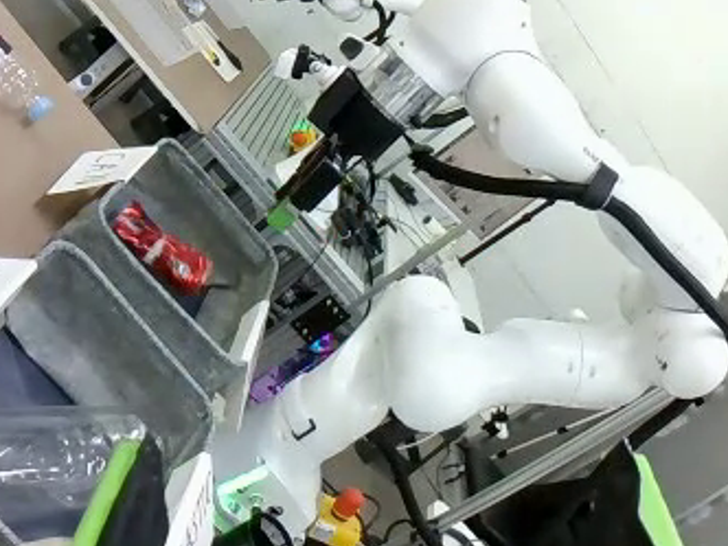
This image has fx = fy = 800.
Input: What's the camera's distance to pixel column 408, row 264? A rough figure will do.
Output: Seen from the camera, pixel column 408, row 264 lies at a depth of 2.22 meters.
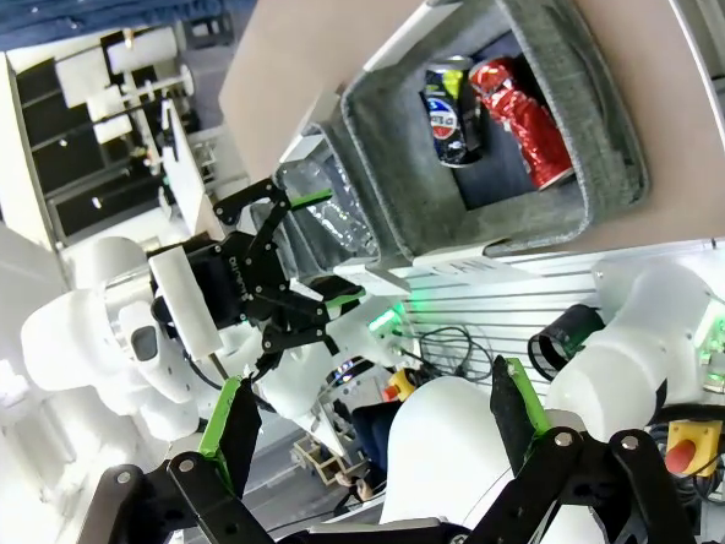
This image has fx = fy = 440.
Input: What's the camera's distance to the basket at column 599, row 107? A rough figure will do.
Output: Seen from the camera, the basket at column 599, row 107 lies at a depth of 0.29 meters.
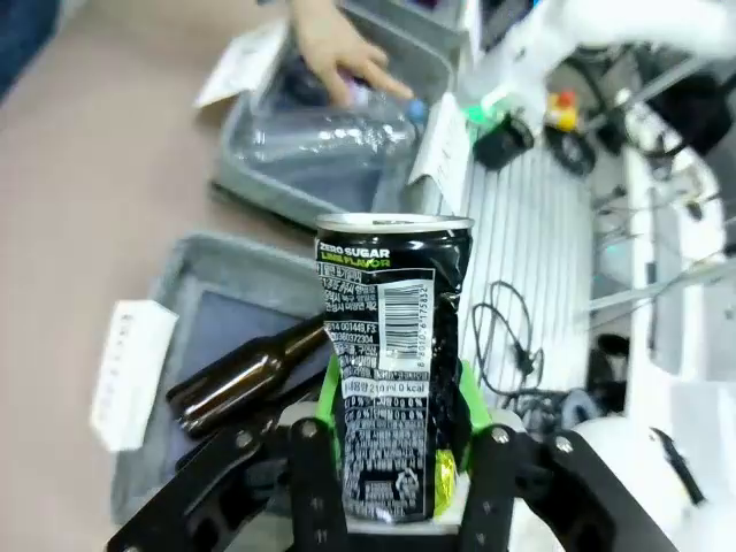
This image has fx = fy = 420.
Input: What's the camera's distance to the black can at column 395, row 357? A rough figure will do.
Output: Seen from the camera, the black can at column 395, row 357 lies at a depth of 0.12 meters.
